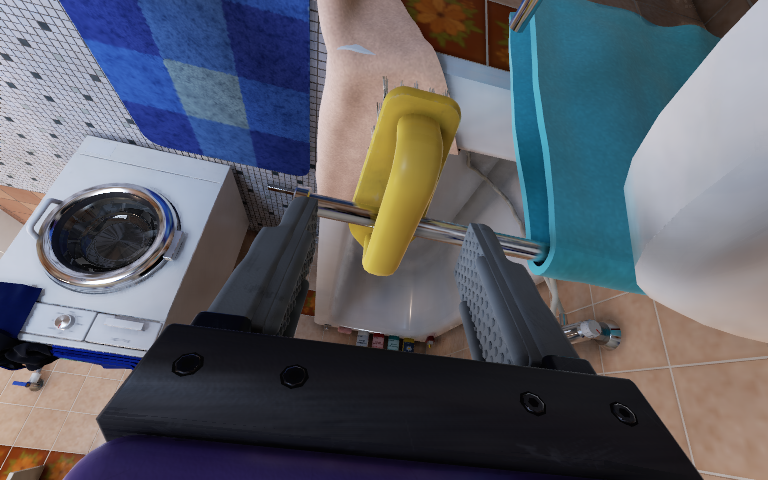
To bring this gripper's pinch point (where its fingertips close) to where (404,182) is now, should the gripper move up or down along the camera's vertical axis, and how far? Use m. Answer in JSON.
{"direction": "up", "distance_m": 0.030}

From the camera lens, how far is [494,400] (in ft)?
0.200

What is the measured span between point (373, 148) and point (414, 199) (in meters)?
0.056

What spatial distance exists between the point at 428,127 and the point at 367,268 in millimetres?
113

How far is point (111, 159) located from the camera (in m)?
1.427

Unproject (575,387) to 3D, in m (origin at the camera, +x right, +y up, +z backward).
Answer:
(0.038, -0.029, -0.067)

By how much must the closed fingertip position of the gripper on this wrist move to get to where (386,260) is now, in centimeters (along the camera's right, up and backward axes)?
(-0.1, -1.6, -8.6)

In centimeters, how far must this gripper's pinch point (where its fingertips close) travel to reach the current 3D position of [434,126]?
8.0

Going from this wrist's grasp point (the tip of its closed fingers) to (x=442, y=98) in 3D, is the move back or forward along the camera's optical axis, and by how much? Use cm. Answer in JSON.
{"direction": "forward", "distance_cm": 4.4}

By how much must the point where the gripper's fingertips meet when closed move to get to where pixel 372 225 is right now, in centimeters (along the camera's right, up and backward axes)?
(-1.1, 0.9, -8.6)

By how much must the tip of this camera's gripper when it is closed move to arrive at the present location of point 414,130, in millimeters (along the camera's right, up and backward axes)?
(14, 59, -31)

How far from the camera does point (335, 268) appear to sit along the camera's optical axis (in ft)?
3.697

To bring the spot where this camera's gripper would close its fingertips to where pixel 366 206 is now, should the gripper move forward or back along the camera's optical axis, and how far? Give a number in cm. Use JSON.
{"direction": "forward", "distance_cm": 8.4}

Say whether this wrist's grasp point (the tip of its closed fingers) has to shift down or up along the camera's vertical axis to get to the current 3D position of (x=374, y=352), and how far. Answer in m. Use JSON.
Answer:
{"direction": "down", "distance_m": 0.023}

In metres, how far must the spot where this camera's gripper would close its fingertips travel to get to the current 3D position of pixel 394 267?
0.098

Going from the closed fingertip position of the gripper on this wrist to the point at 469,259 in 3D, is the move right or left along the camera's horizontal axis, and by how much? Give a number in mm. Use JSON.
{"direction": "right", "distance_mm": 33}

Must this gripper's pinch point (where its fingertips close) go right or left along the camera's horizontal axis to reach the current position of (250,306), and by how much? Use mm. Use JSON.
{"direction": "left", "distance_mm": 35}

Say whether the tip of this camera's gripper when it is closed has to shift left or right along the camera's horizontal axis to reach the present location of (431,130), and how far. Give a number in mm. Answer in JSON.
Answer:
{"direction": "right", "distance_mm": 24}

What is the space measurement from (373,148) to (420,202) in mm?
57

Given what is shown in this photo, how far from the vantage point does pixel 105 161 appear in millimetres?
1416
